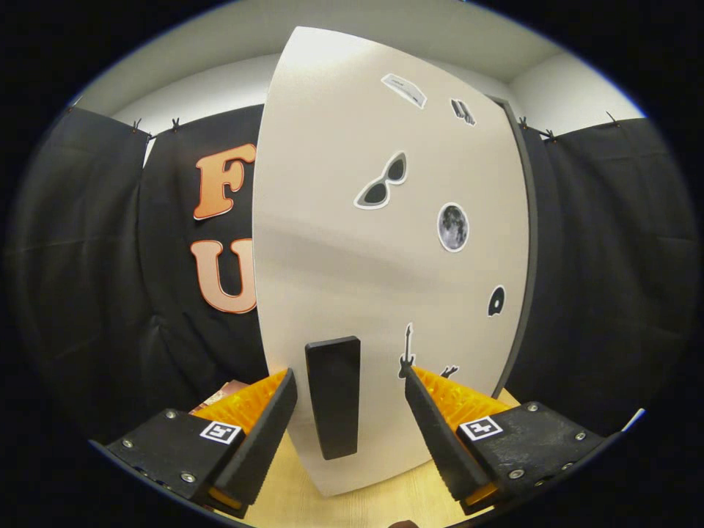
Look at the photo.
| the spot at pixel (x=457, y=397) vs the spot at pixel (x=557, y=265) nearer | spot at pixel (x=457, y=397) |
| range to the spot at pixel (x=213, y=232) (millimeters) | 723 |
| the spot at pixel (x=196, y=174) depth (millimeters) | 715 |
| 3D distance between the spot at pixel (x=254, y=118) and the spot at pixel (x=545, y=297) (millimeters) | 1467 |
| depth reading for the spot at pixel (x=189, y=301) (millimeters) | 769 |
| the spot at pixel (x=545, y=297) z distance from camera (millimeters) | 789 |
